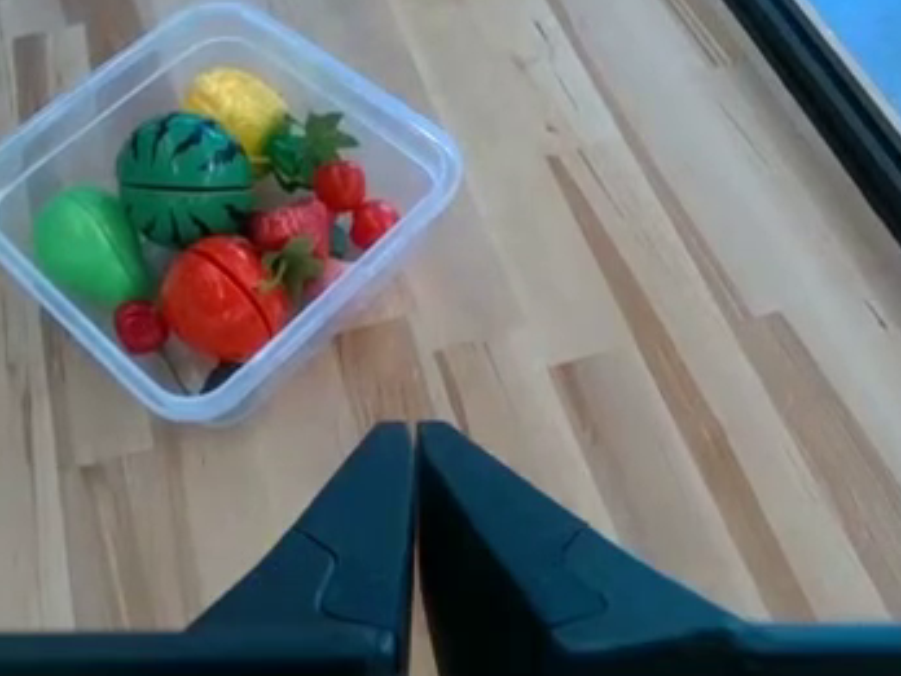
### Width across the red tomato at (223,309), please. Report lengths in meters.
0.051 meters

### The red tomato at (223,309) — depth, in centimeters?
35.0 centimeters

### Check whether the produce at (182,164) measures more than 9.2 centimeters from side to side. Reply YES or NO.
NO

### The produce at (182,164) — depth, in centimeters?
36.5 centimeters

